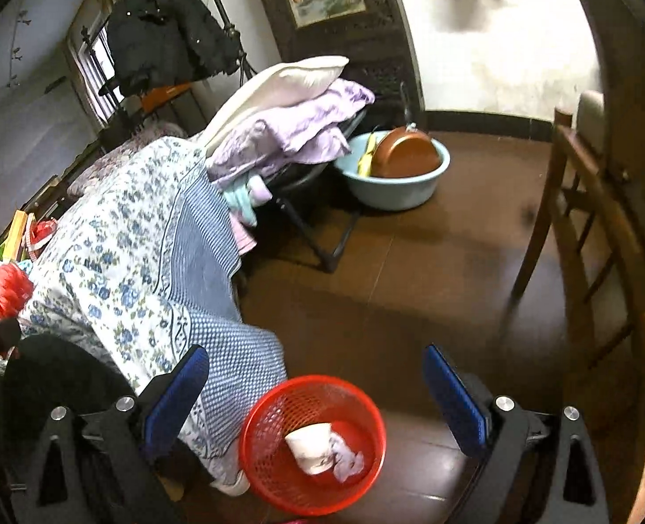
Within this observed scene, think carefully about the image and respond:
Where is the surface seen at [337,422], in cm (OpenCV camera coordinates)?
(2.8, 27.9, 41.6)

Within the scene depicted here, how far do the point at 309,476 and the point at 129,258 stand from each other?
1.415 feet

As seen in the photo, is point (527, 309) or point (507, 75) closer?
point (527, 309)

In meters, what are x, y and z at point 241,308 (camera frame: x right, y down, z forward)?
(-0.232, 0.133, 0.753)

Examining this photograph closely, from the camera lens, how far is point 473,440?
59 mm

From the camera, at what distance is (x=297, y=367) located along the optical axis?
585mm

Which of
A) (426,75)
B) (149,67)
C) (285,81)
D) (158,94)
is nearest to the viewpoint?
(285,81)

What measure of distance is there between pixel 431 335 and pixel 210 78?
5.788ft

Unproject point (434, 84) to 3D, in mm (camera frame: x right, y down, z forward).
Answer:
(559, -886, 1065)

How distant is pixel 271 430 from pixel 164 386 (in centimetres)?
38.5

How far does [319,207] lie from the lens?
3.258 ft

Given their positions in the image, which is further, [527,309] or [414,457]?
[527,309]

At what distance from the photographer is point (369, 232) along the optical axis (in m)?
0.83

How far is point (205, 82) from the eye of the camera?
4.286 feet

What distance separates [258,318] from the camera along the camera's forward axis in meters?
0.71

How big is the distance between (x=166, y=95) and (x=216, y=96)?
0.35 m

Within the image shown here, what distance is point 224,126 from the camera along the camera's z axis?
1.831ft

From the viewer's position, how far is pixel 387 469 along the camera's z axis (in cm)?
38.2

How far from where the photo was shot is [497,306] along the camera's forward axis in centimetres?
54.1

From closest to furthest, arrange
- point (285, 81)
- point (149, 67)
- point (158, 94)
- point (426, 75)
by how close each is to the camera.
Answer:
point (285, 81)
point (149, 67)
point (426, 75)
point (158, 94)

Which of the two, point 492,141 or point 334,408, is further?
point 492,141

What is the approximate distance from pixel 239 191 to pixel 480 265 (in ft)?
2.07

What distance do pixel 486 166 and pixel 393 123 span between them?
0.43 meters
